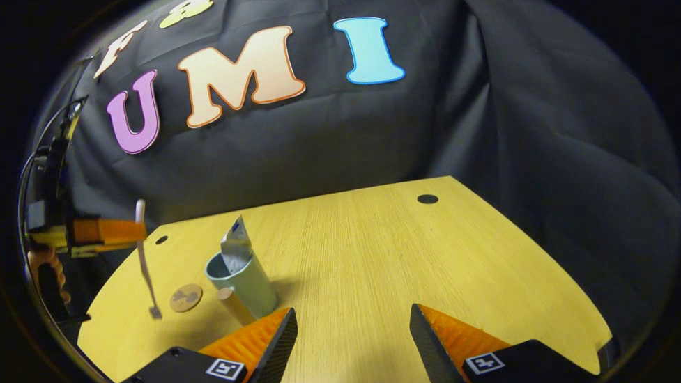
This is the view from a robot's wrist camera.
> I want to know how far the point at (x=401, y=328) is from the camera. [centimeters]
22.0 cm
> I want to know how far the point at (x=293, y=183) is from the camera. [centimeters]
67.9 cm
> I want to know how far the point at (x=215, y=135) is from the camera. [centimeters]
59.8 cm
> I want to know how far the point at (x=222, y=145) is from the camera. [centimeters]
61.5 cm
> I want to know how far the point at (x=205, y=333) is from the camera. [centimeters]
23.5 cm
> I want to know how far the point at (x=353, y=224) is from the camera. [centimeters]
49.1 cm
